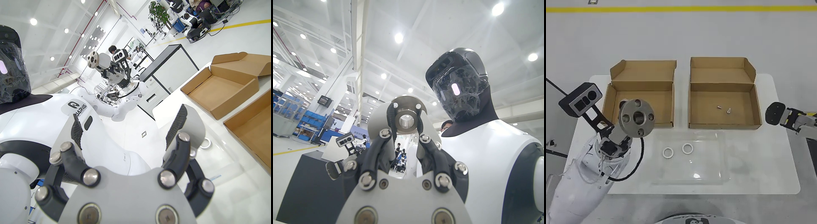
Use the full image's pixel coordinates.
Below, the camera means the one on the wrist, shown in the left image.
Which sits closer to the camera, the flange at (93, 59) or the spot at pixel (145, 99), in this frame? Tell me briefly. The flange at (93, 59), it seems.
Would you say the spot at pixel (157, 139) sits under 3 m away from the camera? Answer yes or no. yes
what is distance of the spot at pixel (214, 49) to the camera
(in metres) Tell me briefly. Roughly 1.97 m from the viewpoint.
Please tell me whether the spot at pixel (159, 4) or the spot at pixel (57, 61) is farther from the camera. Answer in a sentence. The spot at pixel (57, 61) is more distant.
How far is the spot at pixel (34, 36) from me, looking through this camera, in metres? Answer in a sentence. I'd say 3.20 m.
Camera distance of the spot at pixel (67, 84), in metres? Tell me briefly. Estimated at 5.28 m.
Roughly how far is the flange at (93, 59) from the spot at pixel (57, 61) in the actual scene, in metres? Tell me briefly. Estimated: 5.85 m.
